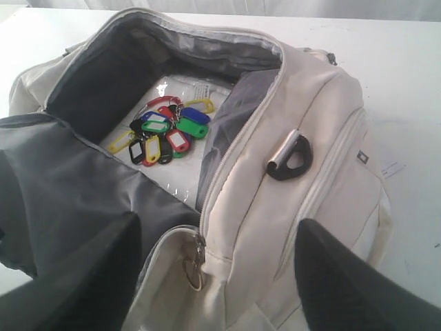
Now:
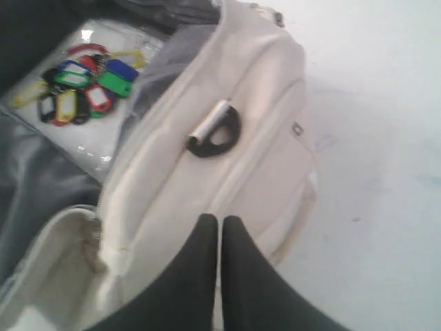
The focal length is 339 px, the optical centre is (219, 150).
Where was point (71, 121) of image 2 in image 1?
[157, 161]
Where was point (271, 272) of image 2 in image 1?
on the gripper
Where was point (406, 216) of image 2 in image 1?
out of view
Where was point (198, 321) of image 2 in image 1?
on the gripper
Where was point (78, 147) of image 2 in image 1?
[166, 184]
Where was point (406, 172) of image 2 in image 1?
out of view
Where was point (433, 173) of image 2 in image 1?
out of view
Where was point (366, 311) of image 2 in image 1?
out of view
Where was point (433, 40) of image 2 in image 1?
out of view
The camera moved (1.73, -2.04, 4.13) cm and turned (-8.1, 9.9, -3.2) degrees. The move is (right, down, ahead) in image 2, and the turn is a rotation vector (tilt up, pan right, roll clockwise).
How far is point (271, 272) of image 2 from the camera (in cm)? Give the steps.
In image 1: it moves with the camera, so can't triangulate
Depth by eye ≈ 8.2 cm
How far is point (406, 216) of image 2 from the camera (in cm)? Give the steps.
In image 1: out of view, so can't triangulate
Depth by eye ≈ 37.7 cm
